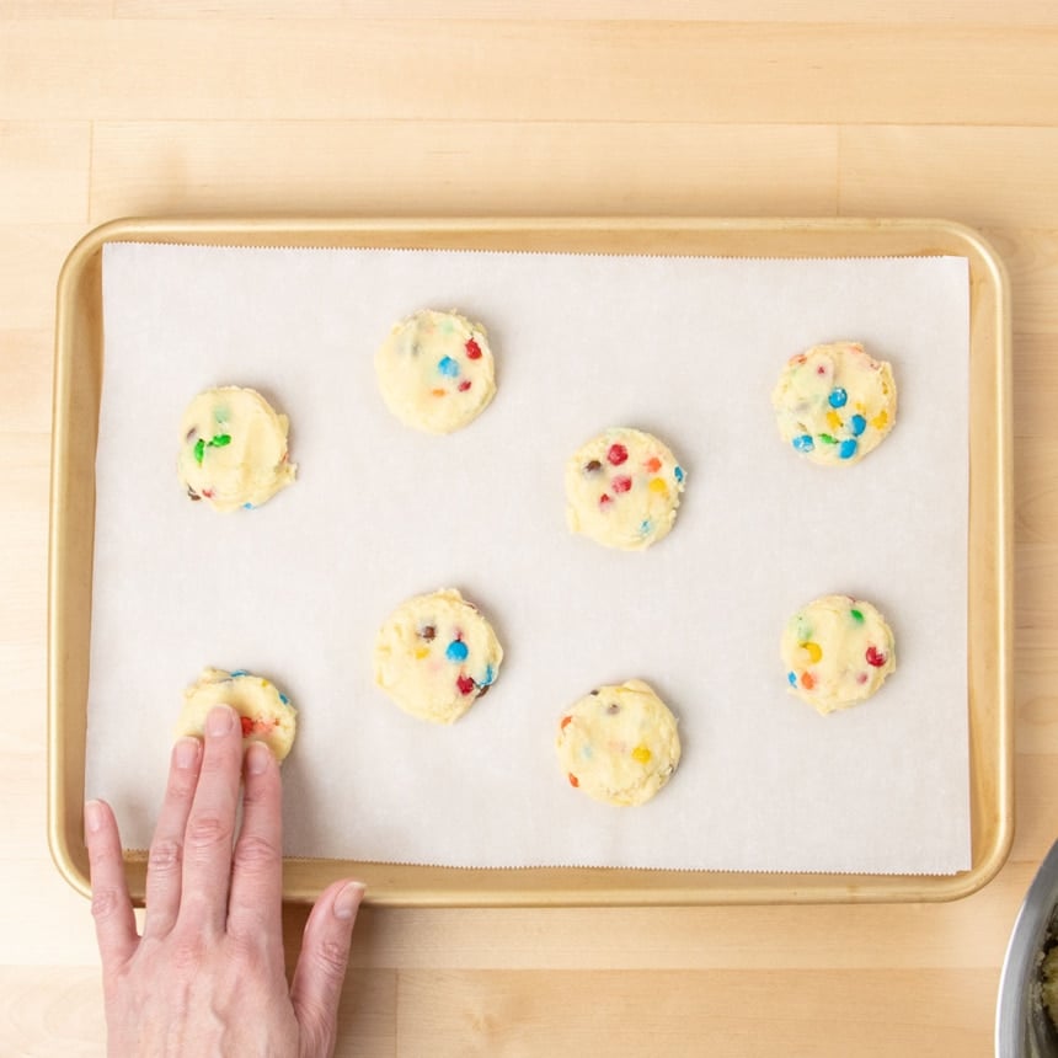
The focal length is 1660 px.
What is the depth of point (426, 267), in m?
0.798
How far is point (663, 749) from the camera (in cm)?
77.4
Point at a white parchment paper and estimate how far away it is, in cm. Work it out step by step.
Pixel: (529, 557)
Edges: (99, 496), (966, 607)
Apparent size = √((966 − 99)² + (607 − 496)²) = 874 px
Actual size ≈ 41.7 cm
Distance from the camera = focal length × actual size ÷ apparent size = 1660 × 41.7 ÷ 874 = 79.2 cm
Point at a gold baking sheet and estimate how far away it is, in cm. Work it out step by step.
Pixel: (565, 240)
Edges: (55, 521), (1008, 565)
Apparent size = √((1008 − 55)² + (565 − 521)²) = 954 px
Actual size ≈ 44.8 cm
Distance from the camera = focal length × actual size ÷ apparent size = 1660 × 44.8 ÷ 954 = 78.0 cm
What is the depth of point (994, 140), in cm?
82.8
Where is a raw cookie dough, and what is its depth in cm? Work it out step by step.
Pixel: (437, 656)
Edges: (423, 719), (450, 588)
Apparent size = √((450 − 423)² + (719 − 588)²) = 134 px
Actual size ≈ 6.2 cm
Distance from the camera = focal length × actual size ÷ apparent size = 1660 × 6.2 ÷ 134 = 76.8 cm
